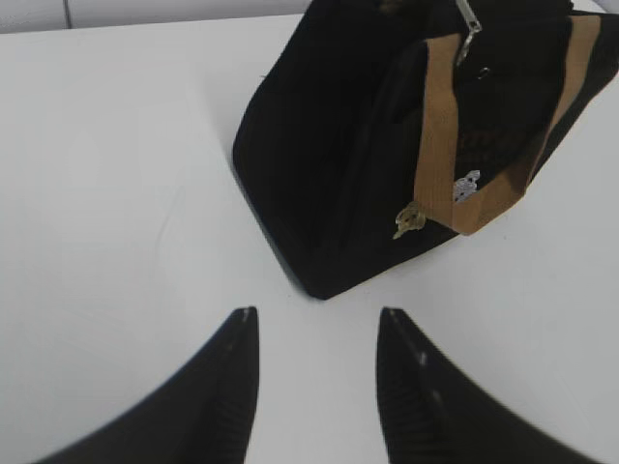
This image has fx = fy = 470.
move to the zipper at (471, 21) in tool frame: Right: 0.083 metres / up: 0.078 metres / forward: 0.176 metres.
lateral correction for the bag at (329, 164): Right.
tool tip to the bag at (329, 164) along axis: 0.225 metres.
